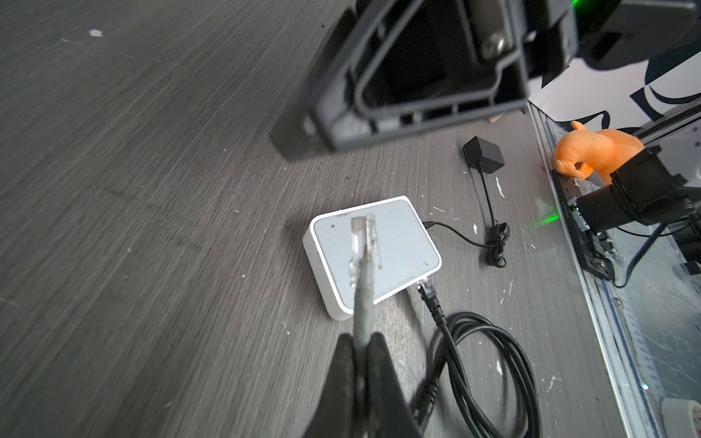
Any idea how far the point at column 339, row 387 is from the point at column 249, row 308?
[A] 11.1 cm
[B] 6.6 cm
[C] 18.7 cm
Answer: [A]
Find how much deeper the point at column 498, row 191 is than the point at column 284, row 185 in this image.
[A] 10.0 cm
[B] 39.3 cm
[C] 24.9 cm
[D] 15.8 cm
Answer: [D]
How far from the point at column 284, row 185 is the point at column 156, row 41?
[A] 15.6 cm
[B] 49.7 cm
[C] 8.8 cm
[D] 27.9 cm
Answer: [A]
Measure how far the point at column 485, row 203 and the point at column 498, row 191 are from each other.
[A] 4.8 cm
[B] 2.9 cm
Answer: [A]
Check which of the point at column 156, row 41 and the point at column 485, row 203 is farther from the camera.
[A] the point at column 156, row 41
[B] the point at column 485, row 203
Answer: [B]
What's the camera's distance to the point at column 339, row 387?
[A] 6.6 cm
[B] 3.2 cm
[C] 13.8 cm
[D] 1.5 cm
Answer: [A]
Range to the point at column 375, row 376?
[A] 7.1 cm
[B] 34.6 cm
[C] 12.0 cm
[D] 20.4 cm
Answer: [A]
